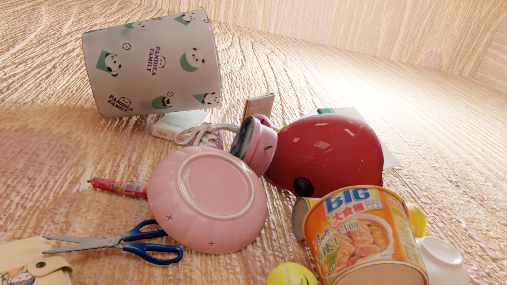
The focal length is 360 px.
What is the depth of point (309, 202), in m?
0.561
